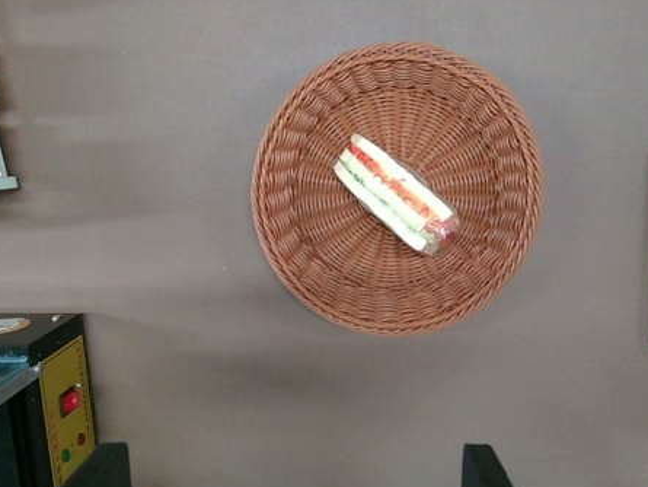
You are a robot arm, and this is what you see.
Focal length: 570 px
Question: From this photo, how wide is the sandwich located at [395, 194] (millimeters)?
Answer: 51 millimeters

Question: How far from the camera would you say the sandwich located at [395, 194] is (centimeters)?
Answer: 52.6 centimeters

